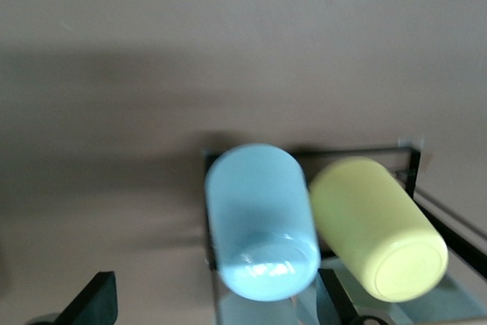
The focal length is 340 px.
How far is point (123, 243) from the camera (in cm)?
35.6
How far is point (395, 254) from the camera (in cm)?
20.3
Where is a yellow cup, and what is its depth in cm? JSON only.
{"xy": [376, 229], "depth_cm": 21.4}
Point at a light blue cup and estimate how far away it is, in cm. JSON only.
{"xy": [258, 219], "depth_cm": 20.2}
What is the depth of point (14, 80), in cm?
28.6
